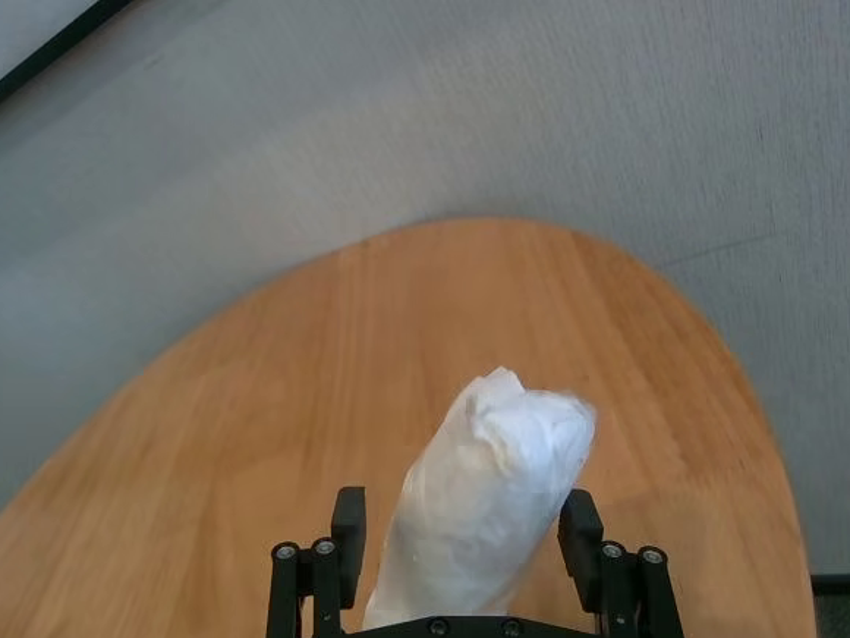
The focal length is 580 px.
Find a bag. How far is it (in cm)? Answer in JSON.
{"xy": [484, 500], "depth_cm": 13.4}
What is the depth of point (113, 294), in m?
0.66
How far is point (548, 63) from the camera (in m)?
0.39
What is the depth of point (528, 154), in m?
0.45
